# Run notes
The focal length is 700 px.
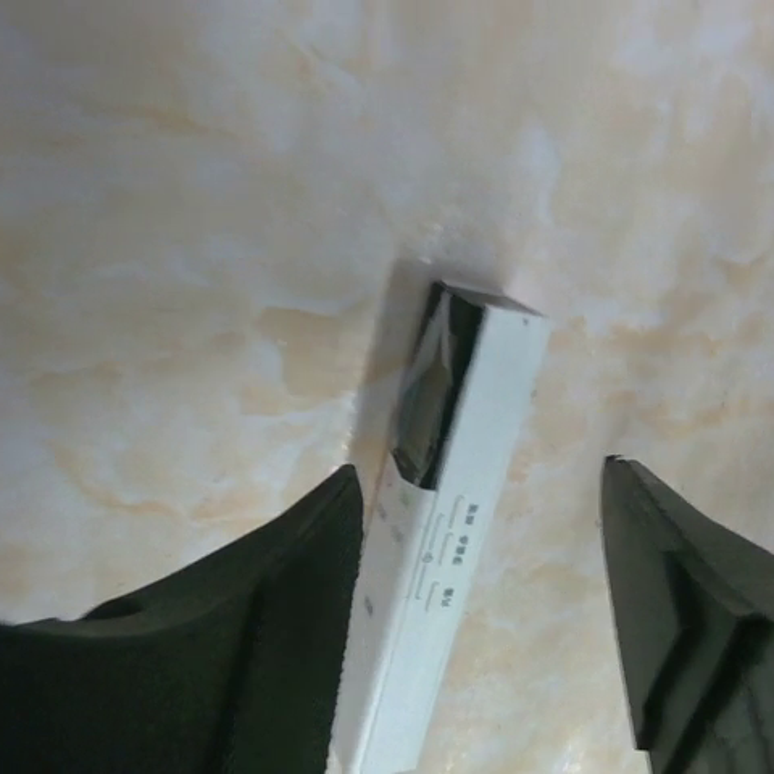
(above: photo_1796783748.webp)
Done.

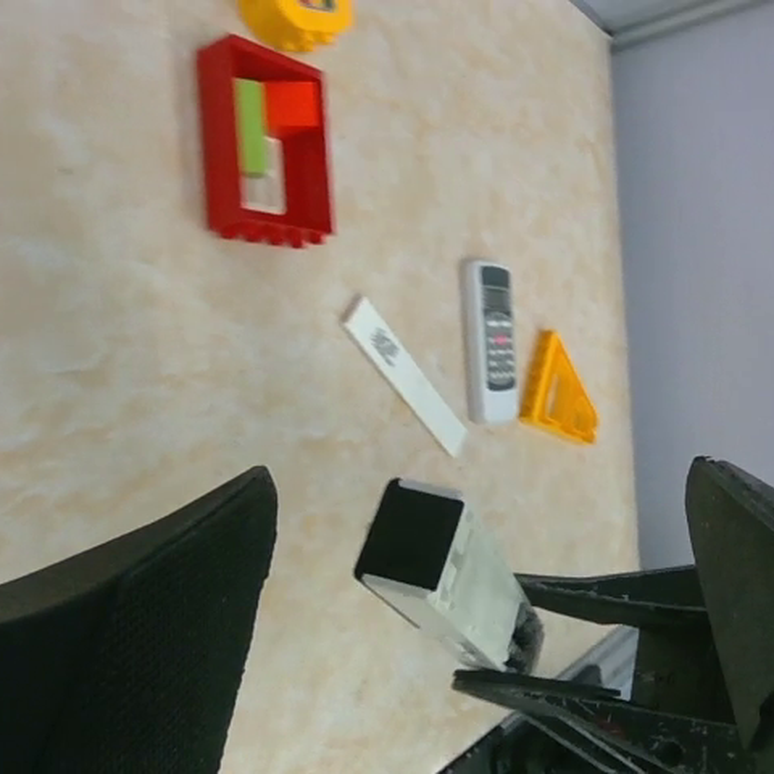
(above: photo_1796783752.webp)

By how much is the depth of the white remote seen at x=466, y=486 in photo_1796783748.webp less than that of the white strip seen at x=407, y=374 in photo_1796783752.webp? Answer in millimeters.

317 mm

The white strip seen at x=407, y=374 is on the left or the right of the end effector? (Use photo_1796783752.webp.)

left

